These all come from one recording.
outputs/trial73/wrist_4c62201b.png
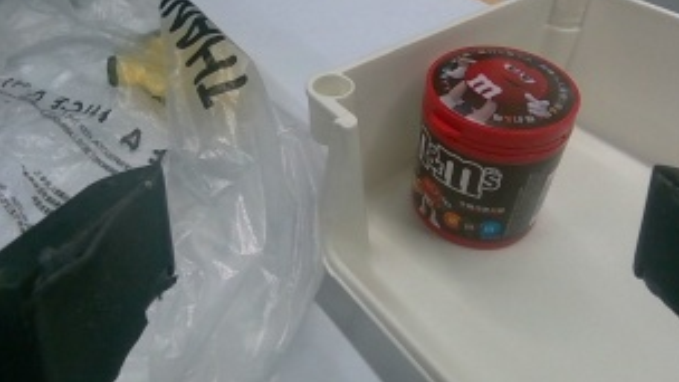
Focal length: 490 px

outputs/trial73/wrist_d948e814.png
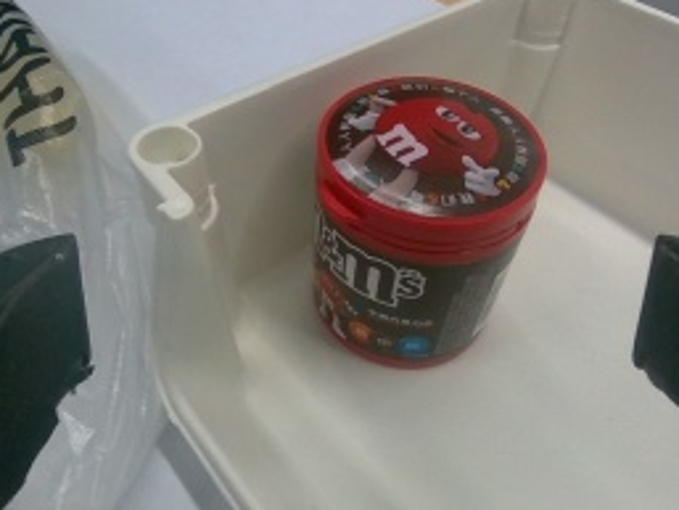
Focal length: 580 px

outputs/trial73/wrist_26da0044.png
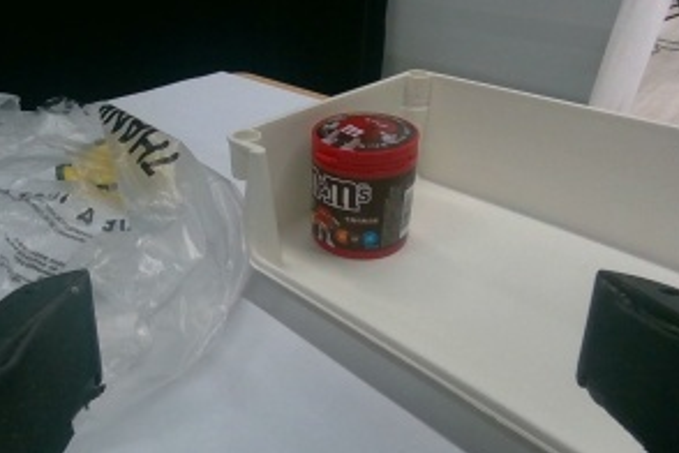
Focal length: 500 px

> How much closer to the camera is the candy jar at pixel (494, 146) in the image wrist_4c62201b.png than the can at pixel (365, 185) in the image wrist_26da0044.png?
100 millimetres.
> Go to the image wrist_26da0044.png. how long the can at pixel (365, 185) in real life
Roughly 90 millimetres.
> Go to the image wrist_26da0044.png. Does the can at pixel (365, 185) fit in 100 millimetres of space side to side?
Yes.
